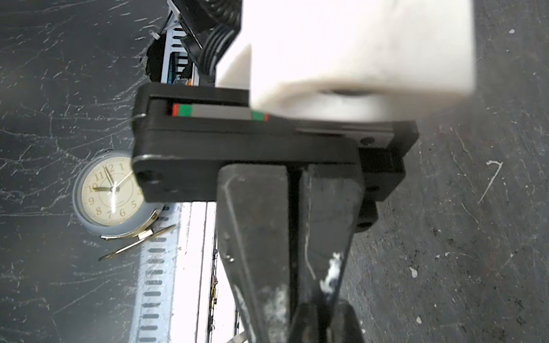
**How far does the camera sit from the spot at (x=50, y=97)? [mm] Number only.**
460

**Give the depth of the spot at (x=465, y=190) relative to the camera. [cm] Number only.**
45.8

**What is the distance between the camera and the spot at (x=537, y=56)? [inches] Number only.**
18.9

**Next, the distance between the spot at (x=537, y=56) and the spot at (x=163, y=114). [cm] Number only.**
59.8

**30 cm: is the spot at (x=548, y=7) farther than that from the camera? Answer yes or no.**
yes

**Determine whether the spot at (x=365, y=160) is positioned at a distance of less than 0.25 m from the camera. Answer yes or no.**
yes

